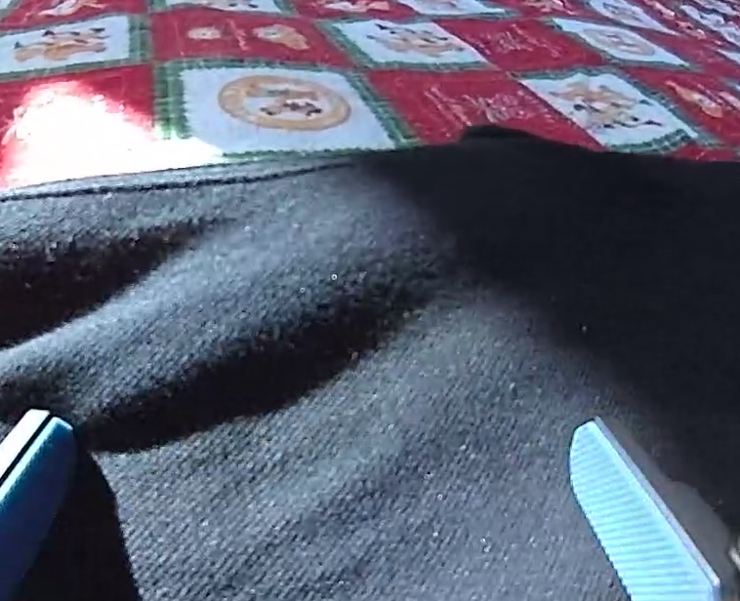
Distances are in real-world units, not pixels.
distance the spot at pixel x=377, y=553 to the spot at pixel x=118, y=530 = 47 mm
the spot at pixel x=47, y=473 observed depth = 88 mm
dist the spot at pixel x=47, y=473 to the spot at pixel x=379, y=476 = 61 mm
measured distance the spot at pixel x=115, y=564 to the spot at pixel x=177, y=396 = 35 mm
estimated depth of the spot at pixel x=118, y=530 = 95 mm
